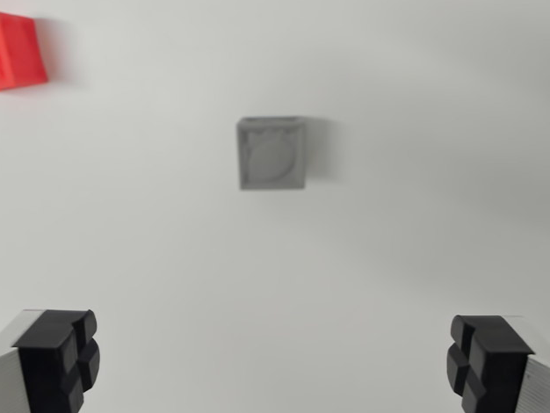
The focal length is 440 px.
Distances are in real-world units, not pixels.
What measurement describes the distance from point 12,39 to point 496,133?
1.340ft

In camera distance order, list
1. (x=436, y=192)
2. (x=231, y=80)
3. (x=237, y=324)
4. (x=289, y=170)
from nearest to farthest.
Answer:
(x=289, y=170) → (x=231, y=80) → (x=436, y=192) → (x=237, y=324)

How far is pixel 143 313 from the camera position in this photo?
45.1cm

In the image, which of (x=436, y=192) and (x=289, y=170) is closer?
(x=289, y=170)

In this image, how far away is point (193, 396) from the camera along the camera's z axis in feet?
1.57

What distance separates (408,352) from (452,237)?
0.428 feet

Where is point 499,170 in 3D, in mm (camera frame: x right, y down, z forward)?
(207, -33, 408)

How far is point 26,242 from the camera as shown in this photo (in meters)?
0.43

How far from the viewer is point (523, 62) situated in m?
0.38

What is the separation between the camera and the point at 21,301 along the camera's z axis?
1.476 ft

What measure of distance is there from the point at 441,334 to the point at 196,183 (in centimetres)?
29.0

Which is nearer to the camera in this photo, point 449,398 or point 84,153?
point 84,153

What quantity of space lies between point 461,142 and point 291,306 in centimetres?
22.5

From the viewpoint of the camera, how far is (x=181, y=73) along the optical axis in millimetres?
388

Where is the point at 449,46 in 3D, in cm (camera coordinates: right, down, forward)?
(14.9, -13.7, 38.0)

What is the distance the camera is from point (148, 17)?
37.6cm

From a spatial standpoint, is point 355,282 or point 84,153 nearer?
point 84,153

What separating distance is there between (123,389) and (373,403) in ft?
0.88

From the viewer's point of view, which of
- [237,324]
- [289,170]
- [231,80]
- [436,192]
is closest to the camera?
[289,170]

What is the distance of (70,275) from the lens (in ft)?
1.45

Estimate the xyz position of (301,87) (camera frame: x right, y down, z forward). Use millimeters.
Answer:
(23, -104, 390)

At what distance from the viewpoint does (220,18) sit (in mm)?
375

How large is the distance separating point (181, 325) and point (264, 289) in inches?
3.70
